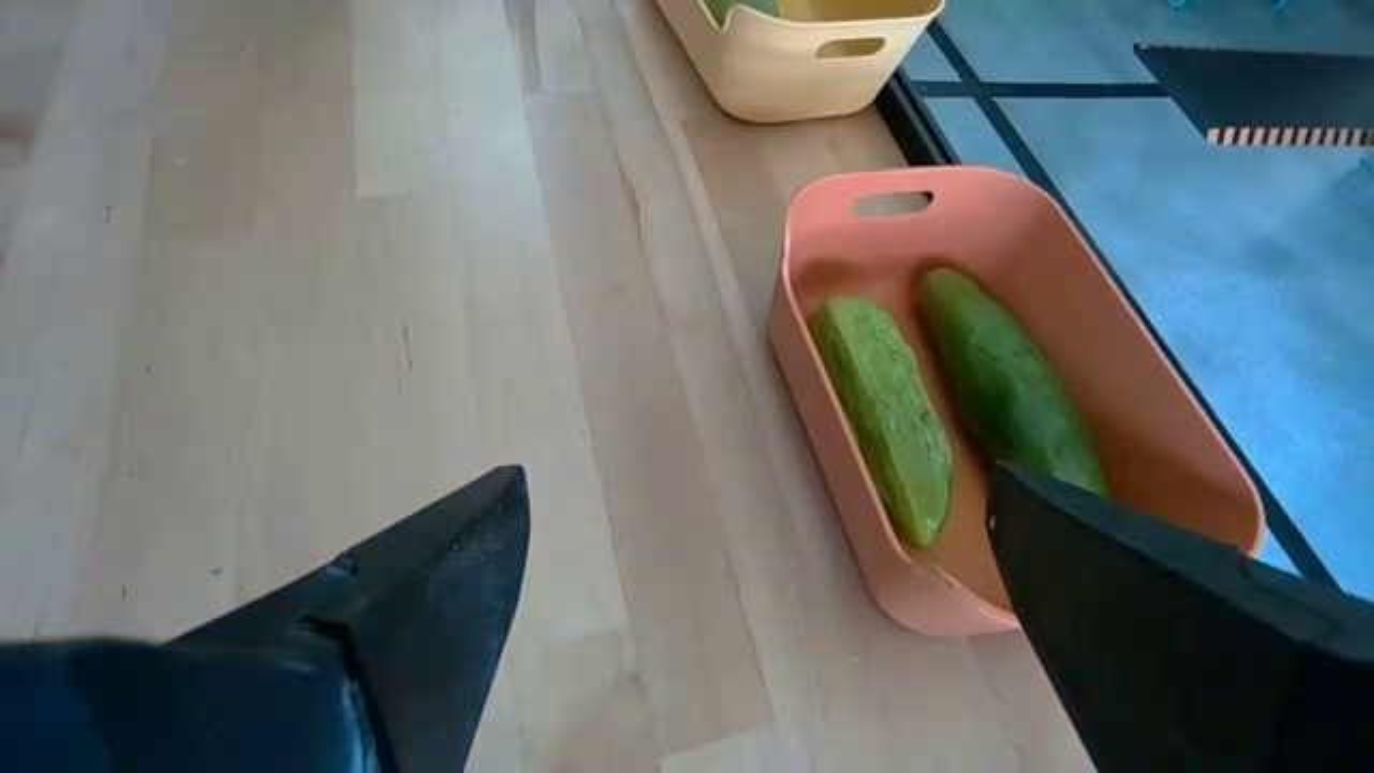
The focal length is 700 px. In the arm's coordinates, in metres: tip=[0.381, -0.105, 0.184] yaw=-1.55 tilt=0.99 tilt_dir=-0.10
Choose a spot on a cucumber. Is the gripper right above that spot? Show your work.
Cucumber: at (866, 353)
Where the gripper would land: (622, 720)
Offset right in the picture ≈ 0.094 m
Offset up in the picture ≈ 0.145 m
Picture right, in the arm's axes = (cos(yaw), sin(yaw)) = (cos(-1.55), sin(-1.55)) = (0.021, -1.000)
Picture up, in the arm's axes = (-sin(yaw), cos(yaw)) = (1.000, 0.021)
Move = offset right * picture right + offset up * picture up = 0.094 * (0.021, -1.000) + 0.145 * (1.000, 0.021) = (0.147, -0.091) m
Target = tip + move = (0.381, -0.105) + (0.147, -0.091) = (0.528, -0.196) m
Distance to move = sqrt(0.147^2 + (-0.091)^2) = 0.173 m
Lined up (within 0.02 m)? 0.173 >= 0.02, so no
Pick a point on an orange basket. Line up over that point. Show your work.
Orange basket: at (990, 228)
Where the gripper would land: (622, 720)
Offset right in the picture ≈ 0.169 m
Offset up in the picture ≈ 0.228 m
Picture right, in the arm's axes = (cos(yaw), sin(yaw)) = (cos(-1.55), sin(-1.55)) = (0.021, -1.000)
Picture up, in the arm's axes = (-sin(yaw), cos(yaw)) = (1.000, 0.021)
Move = offset right * picture right + offset up * picture up = 0.169 * (0.021, -1.000) + 0.228 * (1.000, 0.021) = (0.232, -0.164) m
Target = tip + move = (0.381, -0.105) + (0.232, -0.164) = (0.613, -0.269) m
Distance to move = sqrt(0.232^2 + (-0.164)^2) = 0.284 m
Lined up already (within 0.02 m)? 0.284 >= 0.02, so no
